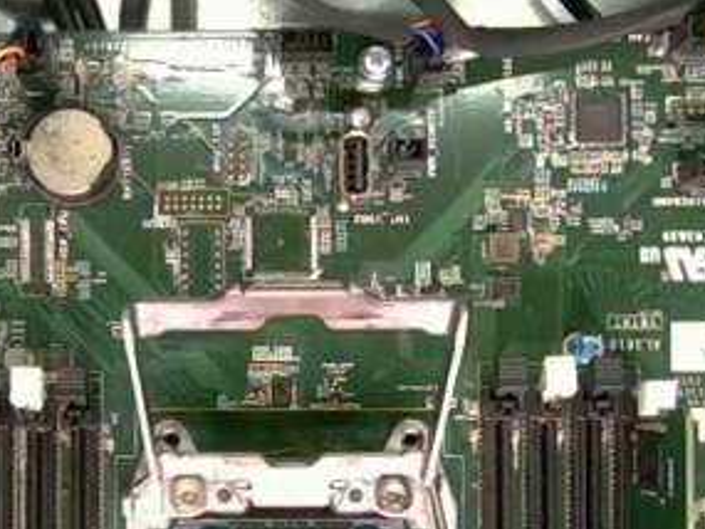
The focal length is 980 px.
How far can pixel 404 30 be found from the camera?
212mm

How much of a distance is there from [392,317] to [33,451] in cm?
8.8

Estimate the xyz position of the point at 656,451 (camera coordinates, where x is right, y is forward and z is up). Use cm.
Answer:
(6.4, 21.1, -4.0)

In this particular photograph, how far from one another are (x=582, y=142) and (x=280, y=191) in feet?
0.233

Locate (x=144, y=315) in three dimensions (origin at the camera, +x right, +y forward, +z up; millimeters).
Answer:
(-48, 222, -12)

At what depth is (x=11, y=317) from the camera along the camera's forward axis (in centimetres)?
22.2

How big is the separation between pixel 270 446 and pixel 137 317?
1.68 inches

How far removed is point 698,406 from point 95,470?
0.140 m

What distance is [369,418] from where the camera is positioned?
226mm

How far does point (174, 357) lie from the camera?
0.733 ft

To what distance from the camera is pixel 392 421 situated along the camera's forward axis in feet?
0.741

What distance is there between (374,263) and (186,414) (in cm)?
5.6

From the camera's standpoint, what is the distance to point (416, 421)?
0.225 metres

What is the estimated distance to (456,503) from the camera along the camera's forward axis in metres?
0.224

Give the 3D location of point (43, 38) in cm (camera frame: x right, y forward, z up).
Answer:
(-7.3, 22.9, 5.3)

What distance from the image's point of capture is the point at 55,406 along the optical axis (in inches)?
8.30

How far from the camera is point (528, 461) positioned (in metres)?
0.224

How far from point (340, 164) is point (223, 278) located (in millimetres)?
37
